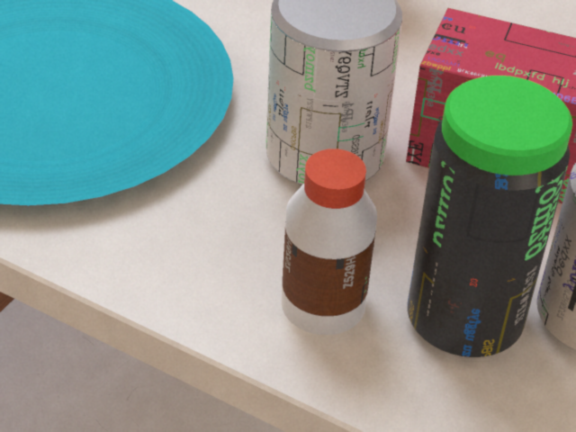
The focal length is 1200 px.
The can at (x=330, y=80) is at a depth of 66.1 cm.
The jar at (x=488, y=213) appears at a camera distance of 55.5 cm.
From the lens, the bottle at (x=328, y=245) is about 59.3 cm away.
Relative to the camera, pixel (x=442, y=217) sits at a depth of 57.4 cm.
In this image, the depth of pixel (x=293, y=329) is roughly 64.2 cm.
